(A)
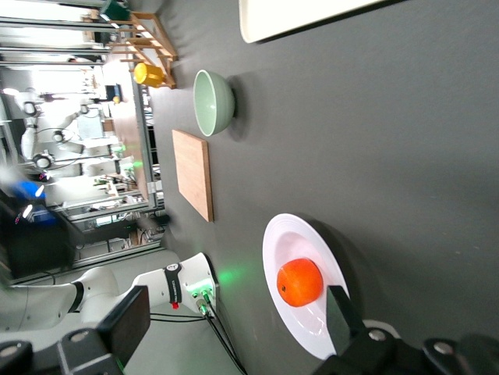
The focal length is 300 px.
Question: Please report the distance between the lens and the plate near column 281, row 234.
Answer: About 19.3 in.

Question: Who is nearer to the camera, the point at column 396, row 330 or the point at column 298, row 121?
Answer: The point at column 396, row 330.

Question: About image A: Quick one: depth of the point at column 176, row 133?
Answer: About 40.5 in.

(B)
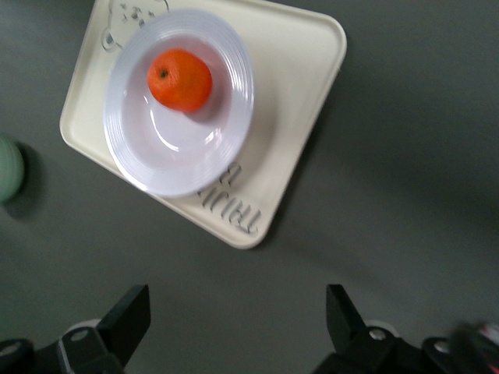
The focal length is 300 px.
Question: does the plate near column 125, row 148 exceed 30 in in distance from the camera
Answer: No.

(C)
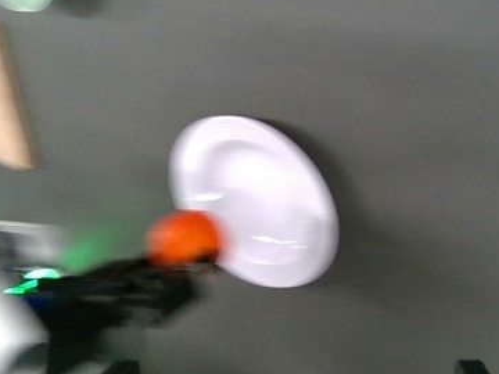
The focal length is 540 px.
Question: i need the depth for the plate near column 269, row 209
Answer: About 25.1 in.

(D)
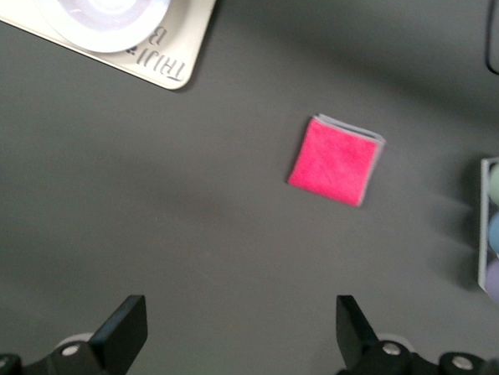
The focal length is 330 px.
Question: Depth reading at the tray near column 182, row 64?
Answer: About 20.6 in.

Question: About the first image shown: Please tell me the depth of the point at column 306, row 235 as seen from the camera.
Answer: About 16.7 in.

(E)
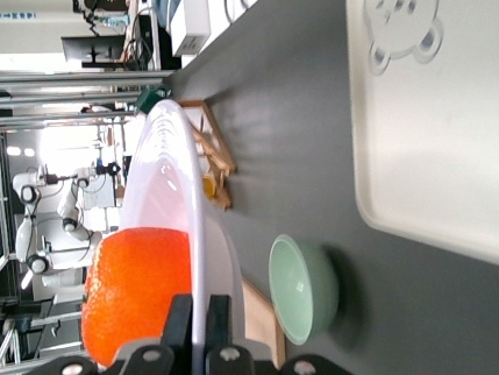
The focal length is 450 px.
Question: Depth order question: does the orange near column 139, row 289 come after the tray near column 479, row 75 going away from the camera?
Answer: No.

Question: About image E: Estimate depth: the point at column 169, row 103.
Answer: About 8.3 in.

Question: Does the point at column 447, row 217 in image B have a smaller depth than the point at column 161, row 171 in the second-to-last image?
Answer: Yes.

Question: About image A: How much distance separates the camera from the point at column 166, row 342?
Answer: About 37.2 in.

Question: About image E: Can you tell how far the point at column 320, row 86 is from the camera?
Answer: About 22.4 in.

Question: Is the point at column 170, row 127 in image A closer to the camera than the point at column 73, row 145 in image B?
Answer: No.

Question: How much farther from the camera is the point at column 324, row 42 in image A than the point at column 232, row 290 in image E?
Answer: 8.1 in.

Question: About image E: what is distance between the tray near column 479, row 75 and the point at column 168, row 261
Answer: About 10.8 in.

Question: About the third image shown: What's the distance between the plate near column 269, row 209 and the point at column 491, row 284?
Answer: About 10.3 in.

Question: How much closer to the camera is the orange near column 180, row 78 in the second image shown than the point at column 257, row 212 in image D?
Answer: 9.4 in.

